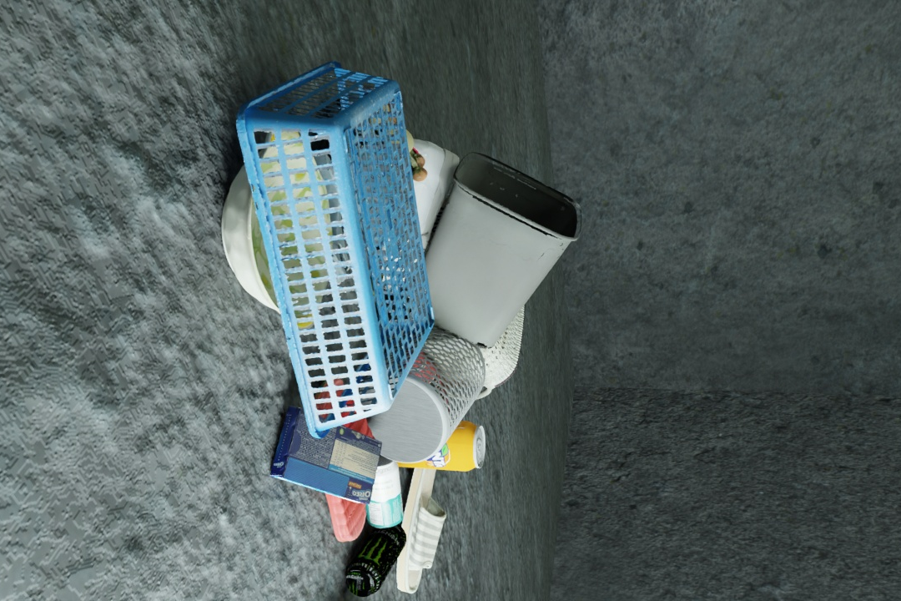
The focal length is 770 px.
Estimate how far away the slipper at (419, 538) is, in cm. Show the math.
Edges: (434, 469), (409, 594)
Real size across the view ≈ 21.6 cm
Size in pixels = √((434 - 409)² + (594 - 469)²) = 127 px
Depth = focal length · real size / size in pixels = 770 · 21.6 / 127 = 131.0 cm
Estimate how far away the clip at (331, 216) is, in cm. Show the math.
Edges: (322, 154), (342, 275)
Real size across the view ≈ 15.7 cm
Size in pixels = √((342 - 322)² + (275 - 154)²) = 123 px
Depth = focal length · real size / size in pixels = 770 · 15.7 / 123 = 98.3 cm
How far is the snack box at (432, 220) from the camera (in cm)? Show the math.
Edges: (449, 187), (425, 248)
Real size across the view ≈ 10.9 cm
Size in pixels = √((449 - 425)² + (248 - 187)²) = 66 px
Depth = focal length · real size / size in pixels = 770 · 10.9 / 66 = 127.2 cm
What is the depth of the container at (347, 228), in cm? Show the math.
Edges: (309, 71), (383, 411)
Real size across the view ≈ 38.1 cm
Size in pixels = √((383 - 309)² + (411 - 71)²) = 348 px
Depth = focal length · real size / size in pixels = 770 · 38.1 / 348 = 84.3 cm
